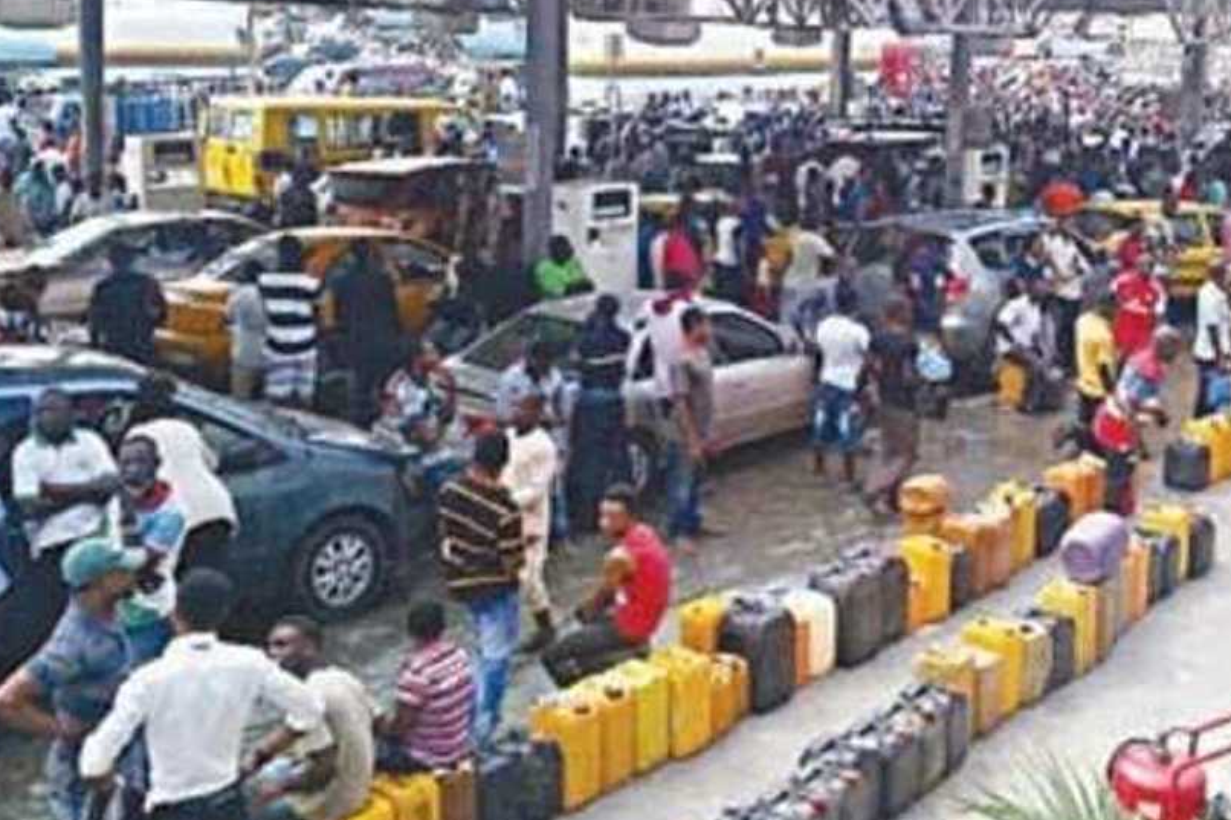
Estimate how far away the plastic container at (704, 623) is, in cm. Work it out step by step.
Opposite edges: (706, 595), (706, 653)
Real span ~ 28.1 cm
Span in pixels = 653 - 595 = 58 px
Focal length ~ 1750 px
Distance = focal length * real span / span in pixels = 1750 * 28.1 / 58 = 847.8 cm
